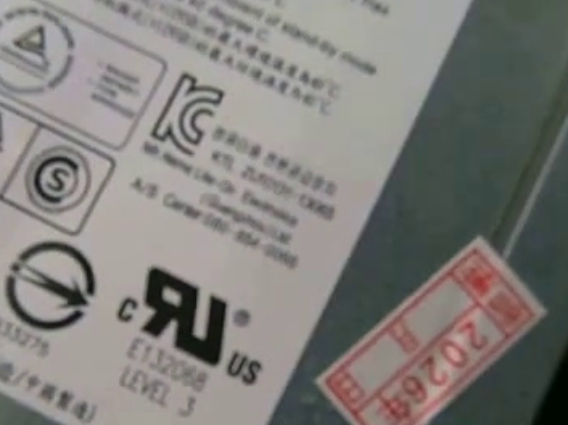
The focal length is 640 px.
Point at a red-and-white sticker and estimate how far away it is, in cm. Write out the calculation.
Pixel: (432, 348)
Edge pixels: (349, 421), (514, 274)
Span in pixels = √((514 - 349)² + (421 - 274)²) = 221 px
True span ≈ 1.5 cm
Depth = focal length · true span / span in pixels = 640 · 1.5 / 221 = 4.3 cm
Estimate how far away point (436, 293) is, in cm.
4.3
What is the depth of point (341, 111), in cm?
4.4
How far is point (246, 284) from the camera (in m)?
0.04
